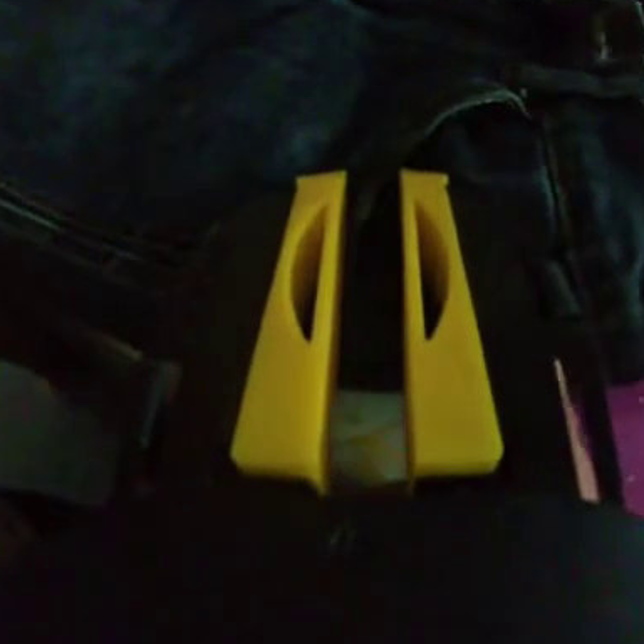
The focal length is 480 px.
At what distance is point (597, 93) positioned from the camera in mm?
197

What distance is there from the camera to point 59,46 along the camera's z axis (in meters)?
0.29

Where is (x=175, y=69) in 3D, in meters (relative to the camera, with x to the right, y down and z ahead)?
(-0.096, -0.151, 0.265)

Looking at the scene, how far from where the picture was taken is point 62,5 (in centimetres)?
31.3

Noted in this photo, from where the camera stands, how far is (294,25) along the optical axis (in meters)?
0.26

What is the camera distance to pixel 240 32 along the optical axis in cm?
26.9

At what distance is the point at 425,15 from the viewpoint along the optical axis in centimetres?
25.8

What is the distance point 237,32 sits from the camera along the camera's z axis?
0.884ft

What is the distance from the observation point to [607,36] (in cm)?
20.6

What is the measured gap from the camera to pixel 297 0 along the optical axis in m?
0.27
